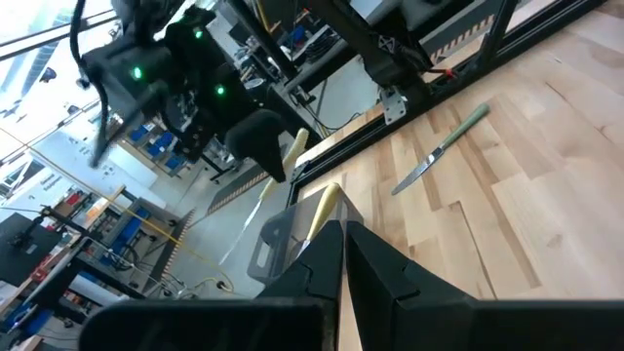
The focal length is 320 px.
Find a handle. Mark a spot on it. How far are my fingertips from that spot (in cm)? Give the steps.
Where the fingertips would meet: pixel (344, 233), depth ~ 11.0 cm
Handle: pixel (482, 111), depth ~ 53.6 cm
Forward = object depth - fingertip depth = 53.6 - 11.0 = 42.6 cm
Right of the fingertips ~ 27.5 cm
Down from the fingertips ~ -13.3 cm
Straight-line distance = sqrt(forward**2 + right**2 + down**2) = sqrt(42.6**2 + 27.5**2 + (-13.3)**2) = 52.4 cm
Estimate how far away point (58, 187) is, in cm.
426.1
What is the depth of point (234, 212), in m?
3.695
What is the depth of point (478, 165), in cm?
46.7
